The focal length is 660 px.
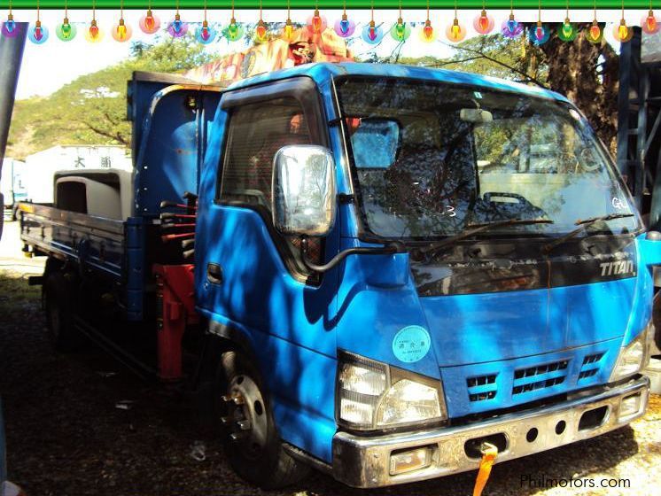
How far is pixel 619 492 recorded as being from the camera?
368cm

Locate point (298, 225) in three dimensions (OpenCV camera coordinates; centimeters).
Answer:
(-13, -9, 274)

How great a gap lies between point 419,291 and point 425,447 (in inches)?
25.4

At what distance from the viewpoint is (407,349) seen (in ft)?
8.98

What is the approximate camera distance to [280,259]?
3217 mm

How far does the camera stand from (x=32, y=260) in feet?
46.5

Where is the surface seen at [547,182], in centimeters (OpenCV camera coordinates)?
(113, -34, 346)

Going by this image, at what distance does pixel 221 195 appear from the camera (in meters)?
3.79

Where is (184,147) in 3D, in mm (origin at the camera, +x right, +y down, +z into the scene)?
(-1076, -742, 4895)

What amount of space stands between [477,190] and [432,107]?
0.48 meters

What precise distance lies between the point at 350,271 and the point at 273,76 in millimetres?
1283

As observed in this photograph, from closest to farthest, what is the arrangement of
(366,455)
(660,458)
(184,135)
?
(366,455)
(660,458)
(184,135)

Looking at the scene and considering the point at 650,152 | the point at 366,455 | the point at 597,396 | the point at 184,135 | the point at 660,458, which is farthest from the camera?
the point at 650,152

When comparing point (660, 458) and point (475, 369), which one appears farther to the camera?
point (660, 458)

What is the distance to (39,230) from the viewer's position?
286 inches

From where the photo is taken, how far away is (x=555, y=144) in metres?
3.67

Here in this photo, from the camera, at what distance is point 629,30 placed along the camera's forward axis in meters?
6.07

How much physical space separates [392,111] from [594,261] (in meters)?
1.24

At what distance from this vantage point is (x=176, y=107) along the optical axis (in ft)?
15.8

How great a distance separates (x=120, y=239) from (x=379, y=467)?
114 inches

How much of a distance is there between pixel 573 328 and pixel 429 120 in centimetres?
123

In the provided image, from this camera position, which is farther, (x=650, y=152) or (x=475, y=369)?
(x=650, y=152)
